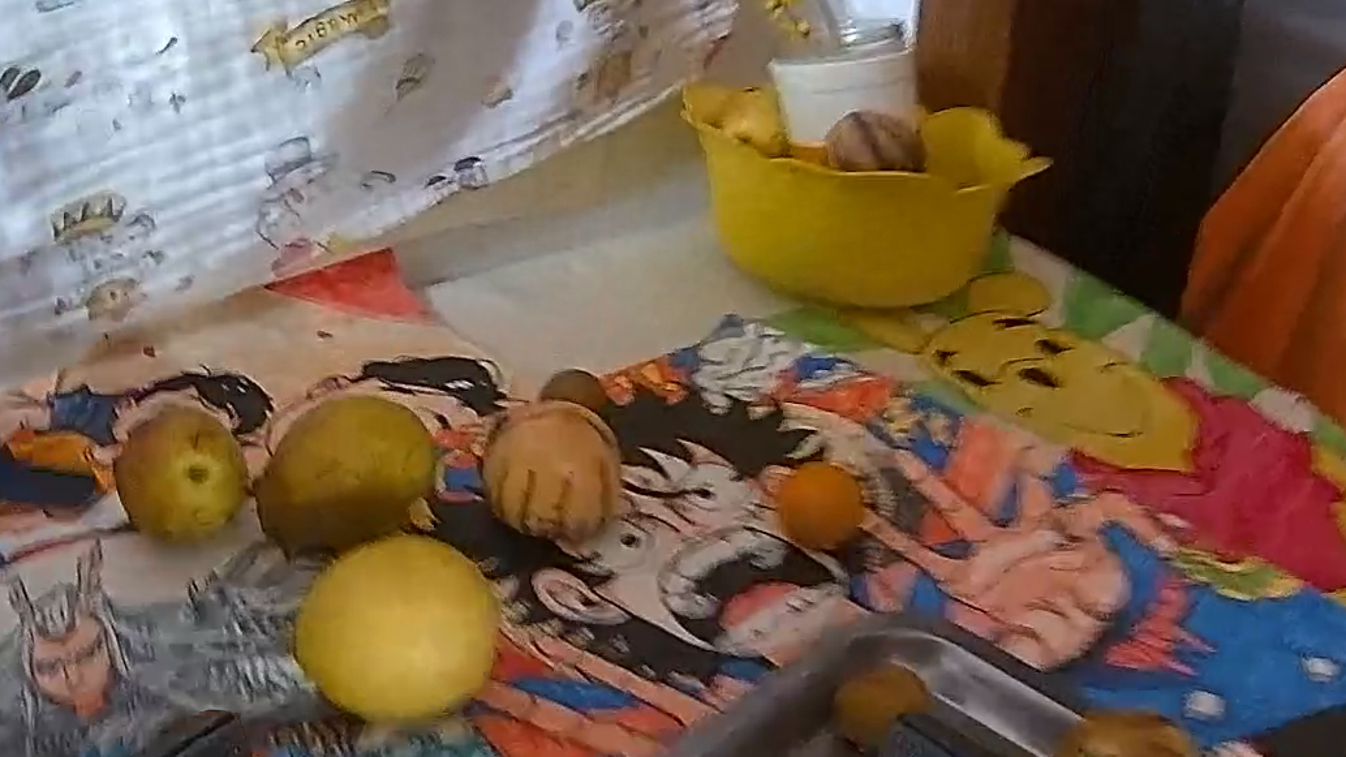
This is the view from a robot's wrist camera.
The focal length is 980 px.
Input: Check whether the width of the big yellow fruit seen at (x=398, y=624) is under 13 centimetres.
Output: Yes.
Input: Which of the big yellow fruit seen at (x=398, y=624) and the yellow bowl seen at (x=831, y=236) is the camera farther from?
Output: yellow bowl
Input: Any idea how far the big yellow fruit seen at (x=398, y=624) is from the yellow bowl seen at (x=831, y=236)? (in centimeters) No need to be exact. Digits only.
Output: 34
